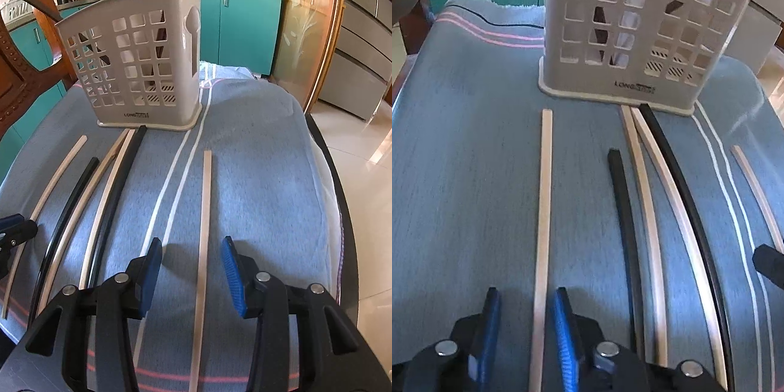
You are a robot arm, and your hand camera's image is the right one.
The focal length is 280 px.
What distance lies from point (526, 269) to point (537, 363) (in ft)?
0.146

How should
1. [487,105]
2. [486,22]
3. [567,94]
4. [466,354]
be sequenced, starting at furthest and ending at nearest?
[486,22] → [567,94] → [487,105] → [466,354]

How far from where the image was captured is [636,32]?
164 millimetres

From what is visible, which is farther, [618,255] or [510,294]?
[618,255]

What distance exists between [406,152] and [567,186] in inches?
3.63

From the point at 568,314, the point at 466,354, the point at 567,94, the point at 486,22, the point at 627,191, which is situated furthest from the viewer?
the point at 486,22

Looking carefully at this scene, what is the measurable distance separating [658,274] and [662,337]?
32 mm

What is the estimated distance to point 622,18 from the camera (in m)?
0.155

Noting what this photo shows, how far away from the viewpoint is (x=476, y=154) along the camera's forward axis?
157mm

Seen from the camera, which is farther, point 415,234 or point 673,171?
point 673,171

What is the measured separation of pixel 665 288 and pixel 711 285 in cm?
3.1

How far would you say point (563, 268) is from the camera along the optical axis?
13.1 cm

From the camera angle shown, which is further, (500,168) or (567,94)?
(567,94)

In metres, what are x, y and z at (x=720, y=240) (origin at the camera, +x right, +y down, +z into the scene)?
(0.085, 0.025, 0.163)

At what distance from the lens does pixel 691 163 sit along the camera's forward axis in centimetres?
19.4

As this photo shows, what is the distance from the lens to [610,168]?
0.171 meters

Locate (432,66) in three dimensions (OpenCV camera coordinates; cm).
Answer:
(-10.5, -9.9, 16.4)

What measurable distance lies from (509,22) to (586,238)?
0.247 metres

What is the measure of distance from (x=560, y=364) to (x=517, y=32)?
28.8cm

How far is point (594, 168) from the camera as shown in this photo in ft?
0.560

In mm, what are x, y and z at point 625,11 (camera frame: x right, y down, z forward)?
(31, -118, 150)

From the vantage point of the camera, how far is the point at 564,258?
0.134 metres

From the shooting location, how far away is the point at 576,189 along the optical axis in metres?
0.159
